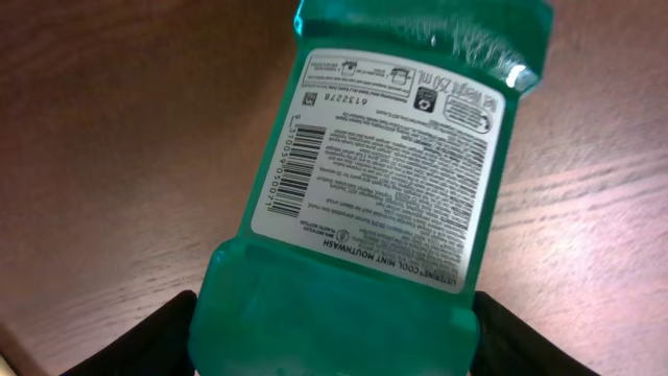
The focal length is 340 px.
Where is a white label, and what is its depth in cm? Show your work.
Position in the image: (372, 197)
Edge pixels: (282, 131), (484, 191)
Apparent size = sqrt((484 - 282)^2 + (191 - 131)^2) = 211 px
True size: about 5.3 cm
Distance = focal length * true size / apparent size = 340 * 5.3 / 211 = 8.5 cm
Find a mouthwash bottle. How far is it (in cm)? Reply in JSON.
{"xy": [337, 292], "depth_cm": 7.2}
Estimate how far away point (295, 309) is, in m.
0.071
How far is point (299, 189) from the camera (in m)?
0.081
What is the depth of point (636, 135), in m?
0.176
